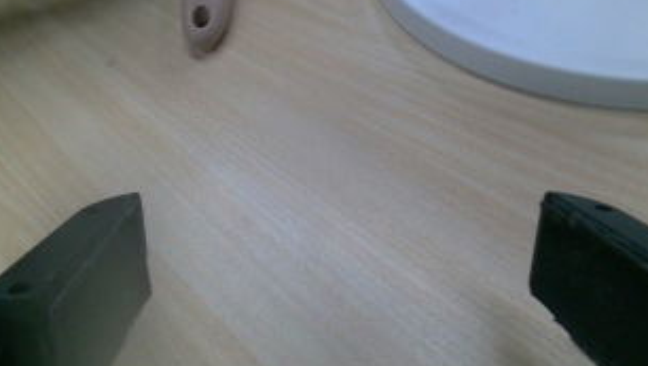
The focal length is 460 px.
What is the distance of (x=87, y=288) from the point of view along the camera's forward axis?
70 mm

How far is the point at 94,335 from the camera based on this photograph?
72mm

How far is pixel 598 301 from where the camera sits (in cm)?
7.9

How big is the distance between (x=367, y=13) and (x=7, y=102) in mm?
167

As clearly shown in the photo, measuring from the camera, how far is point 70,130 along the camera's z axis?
0.184 m

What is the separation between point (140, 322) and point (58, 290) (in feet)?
0.256

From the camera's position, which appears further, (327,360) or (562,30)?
(562,30)

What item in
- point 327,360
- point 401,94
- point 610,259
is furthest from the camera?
point 401,94

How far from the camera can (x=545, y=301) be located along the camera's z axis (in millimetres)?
93

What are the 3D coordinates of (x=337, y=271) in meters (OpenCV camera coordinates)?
(0.004, 0.026, 0.133)

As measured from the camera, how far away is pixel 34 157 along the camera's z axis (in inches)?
7.03

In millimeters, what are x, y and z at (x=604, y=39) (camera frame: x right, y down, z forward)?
(91, -47, 154)

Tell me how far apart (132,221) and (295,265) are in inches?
2.34

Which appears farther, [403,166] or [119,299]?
[403,166]

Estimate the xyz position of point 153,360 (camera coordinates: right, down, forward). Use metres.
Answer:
(-0.048, 0.050, 0.126)

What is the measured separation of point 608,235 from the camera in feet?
0.250

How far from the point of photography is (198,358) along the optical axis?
12.5 centimetres

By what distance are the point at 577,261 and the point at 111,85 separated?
0.187m

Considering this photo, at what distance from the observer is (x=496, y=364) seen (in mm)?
114

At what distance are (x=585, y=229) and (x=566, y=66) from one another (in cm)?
8.8

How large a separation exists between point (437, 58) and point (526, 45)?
3.1cm

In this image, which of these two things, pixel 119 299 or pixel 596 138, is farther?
pixel 596 138

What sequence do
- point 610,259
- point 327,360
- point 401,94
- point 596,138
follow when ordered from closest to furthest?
1. point 610,259
2. point 327,360
3. point 596,138
4. point 401,94
